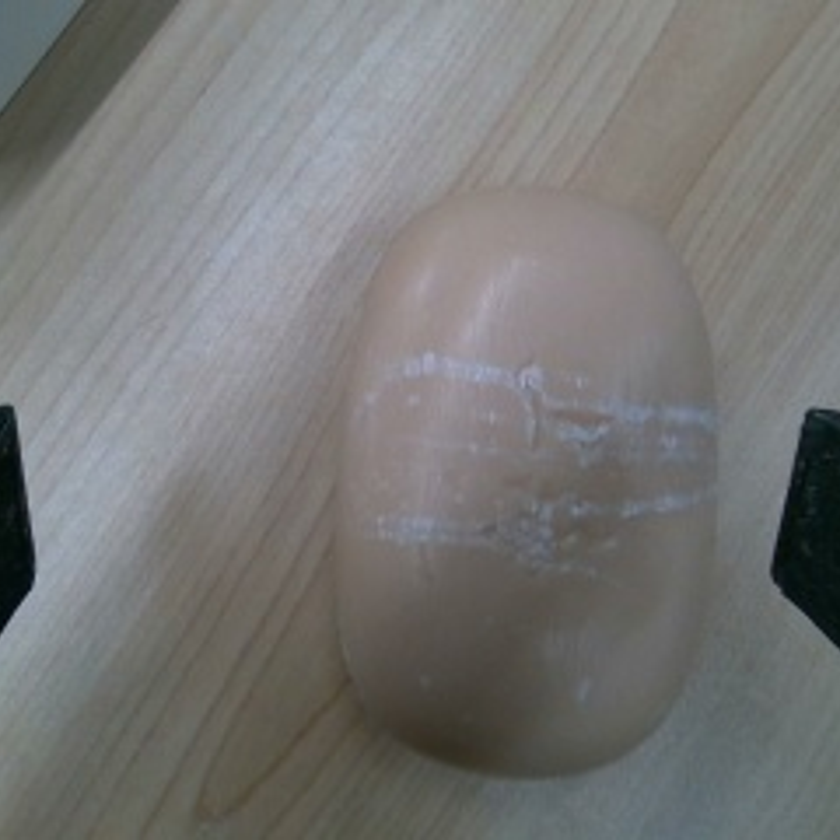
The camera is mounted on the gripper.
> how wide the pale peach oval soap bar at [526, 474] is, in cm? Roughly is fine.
5 centimeters
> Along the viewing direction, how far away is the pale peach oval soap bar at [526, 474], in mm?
108 millimeters
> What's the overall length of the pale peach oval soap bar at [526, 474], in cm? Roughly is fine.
9 centimeters
